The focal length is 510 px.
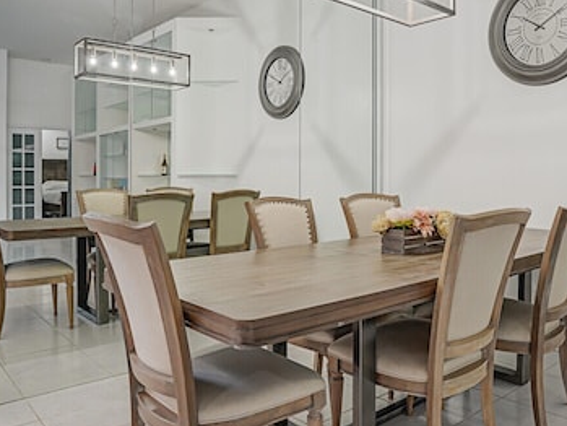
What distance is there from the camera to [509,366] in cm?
293

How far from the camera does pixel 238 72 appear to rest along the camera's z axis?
3518 mm

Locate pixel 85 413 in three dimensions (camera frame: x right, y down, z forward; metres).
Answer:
(-0.90, 0.92, 2.56)

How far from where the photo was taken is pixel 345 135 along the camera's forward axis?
13.4 ft

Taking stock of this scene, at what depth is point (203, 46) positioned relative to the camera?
3.30m

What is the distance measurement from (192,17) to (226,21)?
0.26 m

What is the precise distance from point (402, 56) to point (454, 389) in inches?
116

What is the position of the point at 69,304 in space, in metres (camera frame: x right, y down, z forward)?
(-1.16, 0.49, 3.01)

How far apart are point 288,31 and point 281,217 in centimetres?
165

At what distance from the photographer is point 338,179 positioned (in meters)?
4.10

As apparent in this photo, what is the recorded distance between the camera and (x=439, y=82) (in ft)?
12.2

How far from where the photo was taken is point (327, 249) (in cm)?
260

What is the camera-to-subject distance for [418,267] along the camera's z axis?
79.0 inches

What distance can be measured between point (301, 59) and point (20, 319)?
2455 mm

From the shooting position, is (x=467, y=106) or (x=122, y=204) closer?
(x=122, y=204)

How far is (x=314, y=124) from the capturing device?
13.0ft

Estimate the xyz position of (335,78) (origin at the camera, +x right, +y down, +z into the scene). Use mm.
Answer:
(426, -1083, 4035)

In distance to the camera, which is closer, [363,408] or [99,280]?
[363,408]

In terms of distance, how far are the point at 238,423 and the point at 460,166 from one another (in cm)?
267

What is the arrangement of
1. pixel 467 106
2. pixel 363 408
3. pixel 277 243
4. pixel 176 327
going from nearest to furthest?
pixel 176 327 < pixel 363 408 < pixel 277 243 < pixel 467 106

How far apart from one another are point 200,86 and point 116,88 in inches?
21.7

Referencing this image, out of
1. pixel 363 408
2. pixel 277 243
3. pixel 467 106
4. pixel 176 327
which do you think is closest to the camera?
pixel 176 327

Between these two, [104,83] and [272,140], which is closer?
[104,83]
